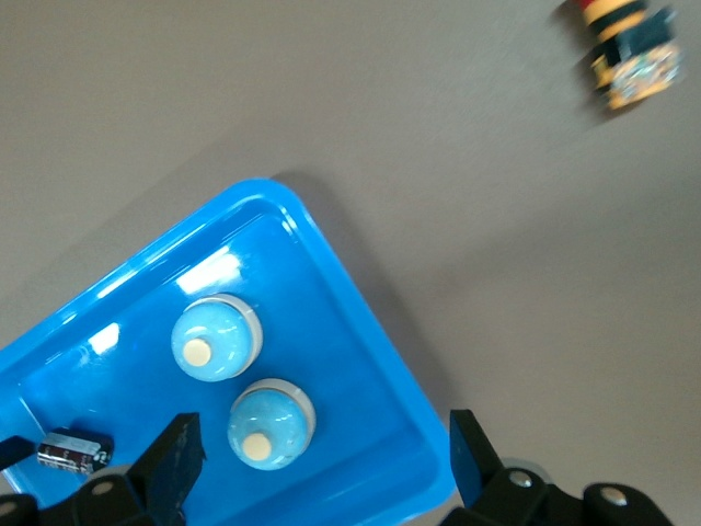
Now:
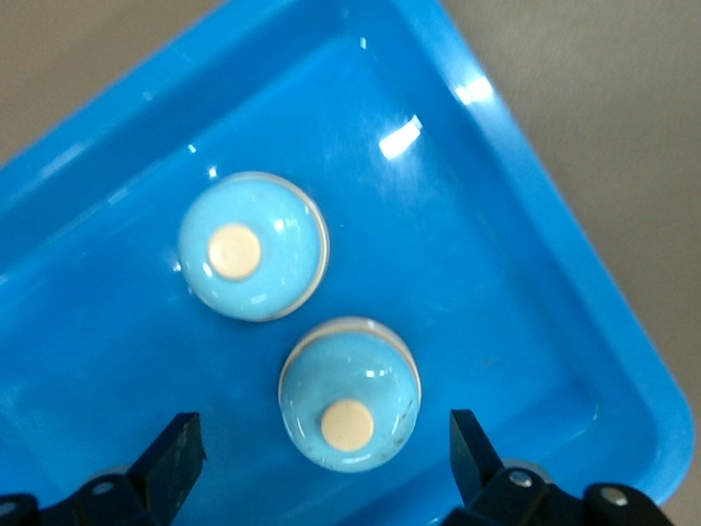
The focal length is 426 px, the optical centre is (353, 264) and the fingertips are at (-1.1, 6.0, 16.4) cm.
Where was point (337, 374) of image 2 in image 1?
[255, 416]
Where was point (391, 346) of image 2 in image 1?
[291, 399]
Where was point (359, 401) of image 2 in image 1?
[265, 432]
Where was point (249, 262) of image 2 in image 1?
[204, 357]
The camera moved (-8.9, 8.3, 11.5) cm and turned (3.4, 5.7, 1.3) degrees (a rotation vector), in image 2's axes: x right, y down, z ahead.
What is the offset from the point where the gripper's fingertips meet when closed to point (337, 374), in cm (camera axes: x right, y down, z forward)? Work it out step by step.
In image 1: (255, 416)
Lens distortion: small
Without the rotation = (255, 416) rotated by (-3.4, -5.7, -1.3) degrees = (210, 453)
Disparity in x = 210 − 337 = -127 px
Pixels from centre = 210 − 353 = -143 px
Depth = (focal length × move right − pixels from centre × move ahead) / disparity = (426 × (-8.9) − (-143) × 11.5) / (-127) = (-3791.4 − (-1644.5)) / (-127) = -2146.9 / (-127) = 16.9 cm
Right of the camera = (x − centre x) × depth / focal length = (337 − 353) × 16.9 / 426 = -0.6 cm
Down from the camera = (y − centre y) × depth / focal length = (374 − 264) × 16.9 / 426 = 4.4 cm
From the fingertips = (right, down, depth) − fingertips = (-0.6, 4.4, 16.9) − (-1.1, 6.0, 16.4) = (0.5, -1.6, 0.5) cm
If I closed now, would that point be between the fingertips? maybe
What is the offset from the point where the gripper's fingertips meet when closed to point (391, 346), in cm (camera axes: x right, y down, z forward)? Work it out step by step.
In image 1: (291, 399)
Lens distortion: small
Without the rotation = (291, 399) rotated by (-3.4, -5.7, -1.3) degrees = (249, 432)
Disparity in x = 249 − 391 = -142 px
Pixels from centre = 249 − 353 = -104 px
Depth = (focal length × move right − pixels from centre × move ahead) / disparity = (426 × (-8.9) − (-104) × 11.5) / (-142) = (-3791.4 − (-1196)) / (-142) = -2595.4 / (-142) = 18.3 cm
Right of the camera = (x − centre x) × depth / focal length = (391 − 353) × 18.3 / 426 = 1.6 cm
Down from the camera = (y − centre y) × depth / focal length = (346 − 264) × 18.3 / 426 = 3.5 cm
From the fingertips = (right, down, depth) − fingertips = (1.6, 3.5, 18.3) − (-1.1, 6.0, 16.4) = (2.7, -2.5, 1.9) cm
If I closed now, would that point be between the fingertips? no
